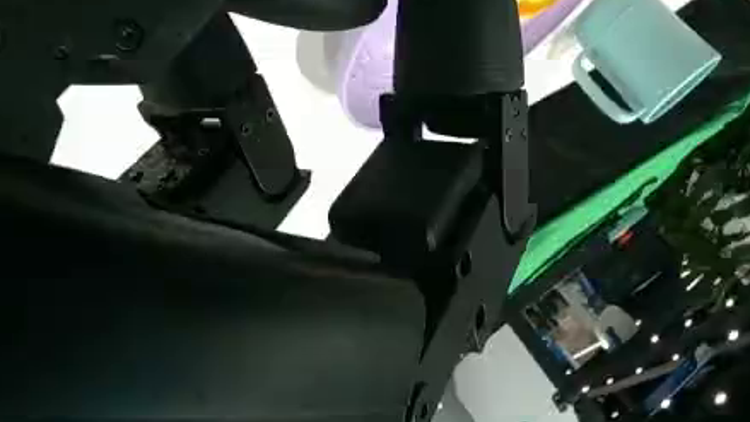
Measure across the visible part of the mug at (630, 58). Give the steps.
Actual span ≈ 9.2 cm
Edge pixels: (591, 98), (675, 13)
Span in pixels = √((675 − 591)² + (98 − 13)²) = 120 px
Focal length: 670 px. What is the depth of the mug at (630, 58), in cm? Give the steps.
Depth = focal length × actual span ÷ span in pixels = 670 × 9.2 ÷ 120 = 51.4 cm
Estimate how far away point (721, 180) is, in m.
3.768
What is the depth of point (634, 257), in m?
3.814
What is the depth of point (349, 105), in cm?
31.7
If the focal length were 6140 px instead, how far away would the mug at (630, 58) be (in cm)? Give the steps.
Depth = focal length × actual span ÷ span in pixels = 6140 × 9.2 ÷ 120 = 470.7 cm
